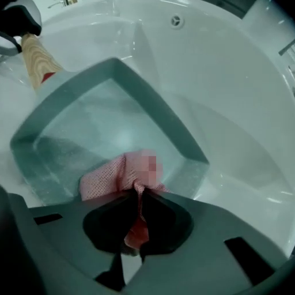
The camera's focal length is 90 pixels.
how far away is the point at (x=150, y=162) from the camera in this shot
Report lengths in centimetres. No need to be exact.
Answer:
11 cm
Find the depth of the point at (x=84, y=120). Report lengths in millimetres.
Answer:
91 mm
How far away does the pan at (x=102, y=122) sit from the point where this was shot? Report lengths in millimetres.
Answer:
100 mm
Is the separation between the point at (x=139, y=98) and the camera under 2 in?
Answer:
no
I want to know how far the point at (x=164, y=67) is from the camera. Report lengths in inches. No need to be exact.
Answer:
5 in
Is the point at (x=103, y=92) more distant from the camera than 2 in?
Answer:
yes
